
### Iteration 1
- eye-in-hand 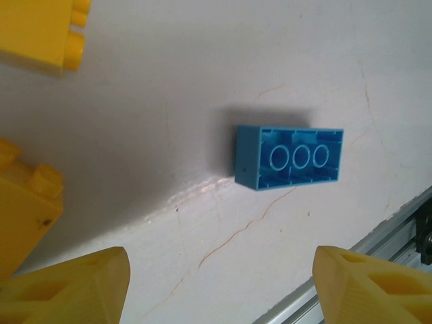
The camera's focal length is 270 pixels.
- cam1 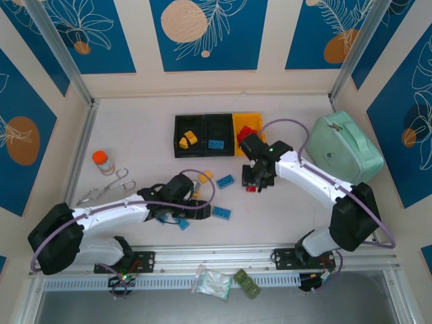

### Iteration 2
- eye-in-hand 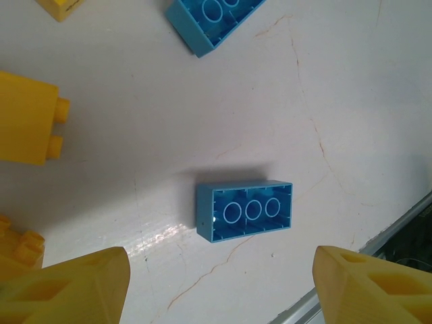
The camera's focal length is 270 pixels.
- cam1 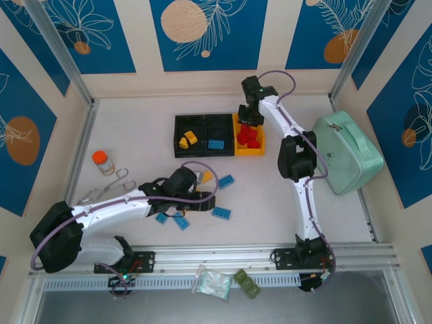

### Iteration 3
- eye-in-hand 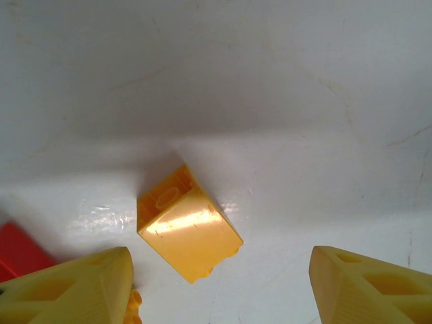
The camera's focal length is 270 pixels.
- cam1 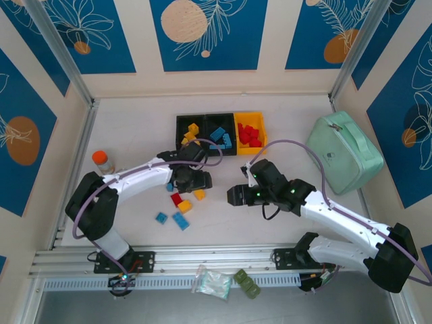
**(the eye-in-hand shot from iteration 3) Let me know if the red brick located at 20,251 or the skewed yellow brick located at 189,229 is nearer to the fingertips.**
skewed yellow brick

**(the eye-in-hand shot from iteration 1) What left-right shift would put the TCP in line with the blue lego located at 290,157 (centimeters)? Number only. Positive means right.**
3.7

